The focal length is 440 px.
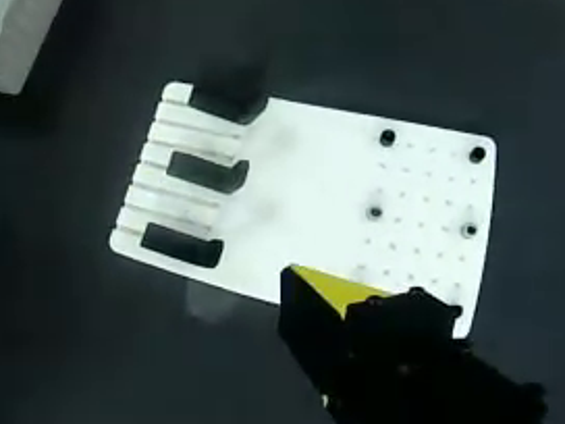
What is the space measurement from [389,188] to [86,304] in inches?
10.23

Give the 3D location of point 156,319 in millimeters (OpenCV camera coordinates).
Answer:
(-94, 87, 332)

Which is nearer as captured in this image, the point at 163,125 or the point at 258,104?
the point at 258,104

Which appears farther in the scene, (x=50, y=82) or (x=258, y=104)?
(x=50, y=82)

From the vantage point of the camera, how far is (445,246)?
0.325m

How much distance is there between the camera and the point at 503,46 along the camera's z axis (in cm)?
36.3

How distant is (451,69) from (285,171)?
0.178 m

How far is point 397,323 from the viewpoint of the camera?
7.9 centimetres

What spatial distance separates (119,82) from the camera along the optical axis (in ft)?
1.253

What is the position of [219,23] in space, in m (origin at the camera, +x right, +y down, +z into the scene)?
(-0.055, -0.178, 0.389)

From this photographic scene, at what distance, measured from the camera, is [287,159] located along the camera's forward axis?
34.8 centimetres

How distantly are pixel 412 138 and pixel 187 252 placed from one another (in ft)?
0.644

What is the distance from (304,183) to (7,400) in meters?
0.320

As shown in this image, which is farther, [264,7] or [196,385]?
[264,7]

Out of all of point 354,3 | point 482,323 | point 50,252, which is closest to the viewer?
point 482,323

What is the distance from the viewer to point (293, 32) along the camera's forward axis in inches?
15.02

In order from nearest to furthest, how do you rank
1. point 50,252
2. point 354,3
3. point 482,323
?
point 482,323 → point 50,252 → point 354,3

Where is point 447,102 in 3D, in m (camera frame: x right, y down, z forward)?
(0.148, -0.084, 0.356)

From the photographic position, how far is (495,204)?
1.097 feet

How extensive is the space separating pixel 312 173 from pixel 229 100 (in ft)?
0.284

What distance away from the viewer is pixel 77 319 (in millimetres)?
334

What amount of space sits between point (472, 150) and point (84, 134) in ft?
1.125

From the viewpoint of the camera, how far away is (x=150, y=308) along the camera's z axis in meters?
0.335
